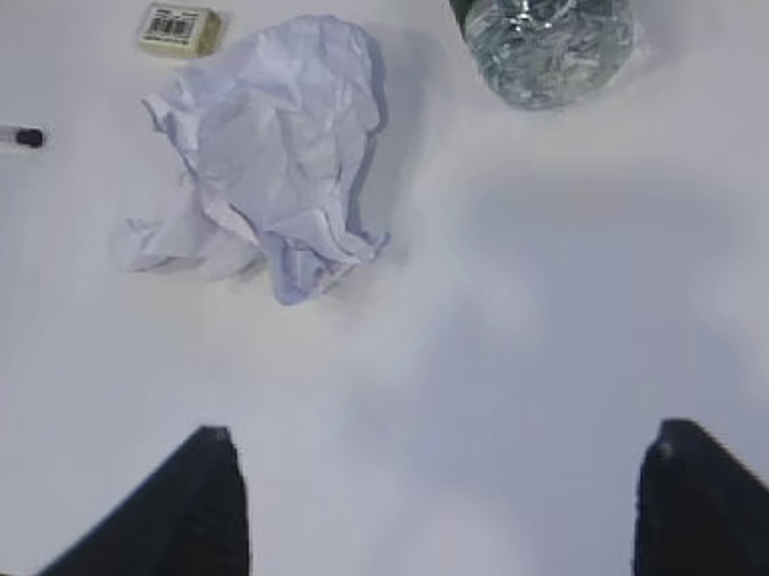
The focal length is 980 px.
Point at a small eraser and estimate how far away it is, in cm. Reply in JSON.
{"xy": [177, 29], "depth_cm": 43.9}
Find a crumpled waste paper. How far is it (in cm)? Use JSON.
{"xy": [274, 153], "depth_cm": 35.3}
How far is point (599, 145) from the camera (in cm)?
37.3
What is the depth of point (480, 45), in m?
0.35
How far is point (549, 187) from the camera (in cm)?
37.3
